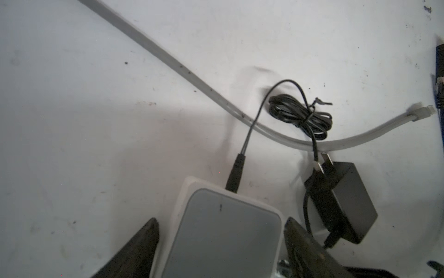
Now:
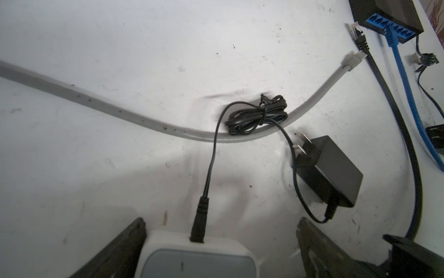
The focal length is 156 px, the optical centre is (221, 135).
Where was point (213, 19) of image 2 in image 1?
[313, 52]
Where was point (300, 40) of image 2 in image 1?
[382, 91]
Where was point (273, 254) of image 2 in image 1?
out of view
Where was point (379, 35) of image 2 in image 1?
out of view
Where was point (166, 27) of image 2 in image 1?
[274, 52]
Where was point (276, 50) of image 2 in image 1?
[359, 97]
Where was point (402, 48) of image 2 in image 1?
out of view
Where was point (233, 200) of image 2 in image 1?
hidden
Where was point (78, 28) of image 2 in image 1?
[208, 37]
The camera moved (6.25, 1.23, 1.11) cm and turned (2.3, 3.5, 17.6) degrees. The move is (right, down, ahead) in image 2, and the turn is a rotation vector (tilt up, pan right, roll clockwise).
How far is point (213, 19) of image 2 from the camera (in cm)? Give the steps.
Same point in image 1: (313, 52)
Lens distortion: small, but non-square pixels can throw off triangulation
Depth by eye ~ 15.0 cm
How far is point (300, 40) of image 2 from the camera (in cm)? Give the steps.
Same point in image 1: (382, 91)
Lens distortion: small, but non-square pixels can throw off triangulation
Depth by eye ~ 19.1 cm
